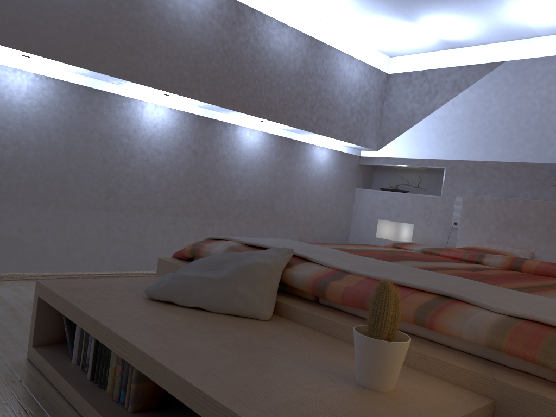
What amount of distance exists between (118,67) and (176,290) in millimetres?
1961

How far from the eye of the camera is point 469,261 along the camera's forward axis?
3222 millimetres

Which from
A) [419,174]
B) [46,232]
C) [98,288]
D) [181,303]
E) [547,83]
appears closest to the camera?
[181,303]

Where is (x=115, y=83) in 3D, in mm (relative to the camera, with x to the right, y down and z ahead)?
(-1128, -865, 3341)

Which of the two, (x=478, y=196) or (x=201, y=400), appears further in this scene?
(x=478, y=196)

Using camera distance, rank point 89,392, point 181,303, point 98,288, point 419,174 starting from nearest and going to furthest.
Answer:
point 89,392
point 181,303
point 98,288
point 419,174

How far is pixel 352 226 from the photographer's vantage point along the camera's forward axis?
17.6 feet

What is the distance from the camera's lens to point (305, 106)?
4.35 meters

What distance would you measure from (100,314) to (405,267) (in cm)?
128

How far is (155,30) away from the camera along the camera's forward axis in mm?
3282

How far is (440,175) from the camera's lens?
4.96 metres

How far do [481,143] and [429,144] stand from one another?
1.68ft

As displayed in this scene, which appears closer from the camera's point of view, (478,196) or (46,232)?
(46,232)

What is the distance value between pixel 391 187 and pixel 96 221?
10.2 ft

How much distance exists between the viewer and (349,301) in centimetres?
167

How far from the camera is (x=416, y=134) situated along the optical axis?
4.86 meters

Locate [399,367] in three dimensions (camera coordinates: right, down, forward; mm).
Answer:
(298, 390, 1181)

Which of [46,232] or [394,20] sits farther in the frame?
[394,20]

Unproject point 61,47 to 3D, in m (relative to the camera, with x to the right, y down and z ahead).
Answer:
(-1.30, -0.96, 2.88)

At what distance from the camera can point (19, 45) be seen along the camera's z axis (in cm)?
273

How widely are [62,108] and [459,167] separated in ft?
11.2

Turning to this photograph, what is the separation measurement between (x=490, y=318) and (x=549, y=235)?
288 cm

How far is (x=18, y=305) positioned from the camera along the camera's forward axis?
2520 mm
